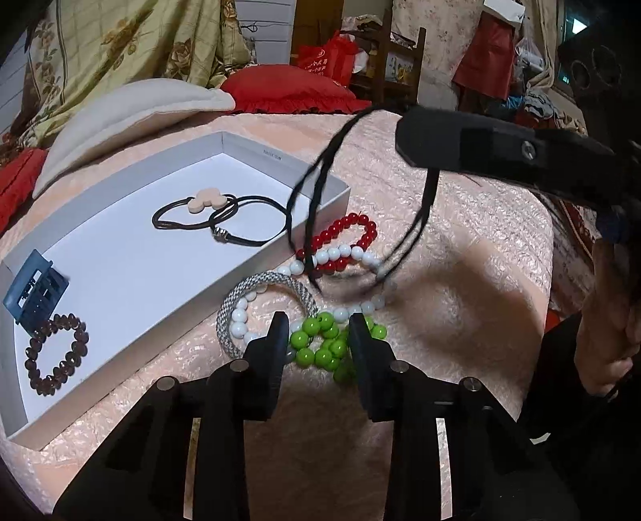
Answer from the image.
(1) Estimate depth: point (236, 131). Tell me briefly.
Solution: Close to 35.0 centimeters.
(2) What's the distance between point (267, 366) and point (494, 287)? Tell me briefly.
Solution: The distance is about 20.2 centimeters.
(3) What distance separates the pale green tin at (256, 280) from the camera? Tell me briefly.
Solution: I don't see any pale green tin in this image.
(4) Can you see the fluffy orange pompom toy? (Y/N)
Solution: N
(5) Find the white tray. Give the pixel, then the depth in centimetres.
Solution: (281, 160), 23.7 centimeters
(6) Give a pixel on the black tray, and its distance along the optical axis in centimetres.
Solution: I can't answer that: there isn't a black tray in the photo.
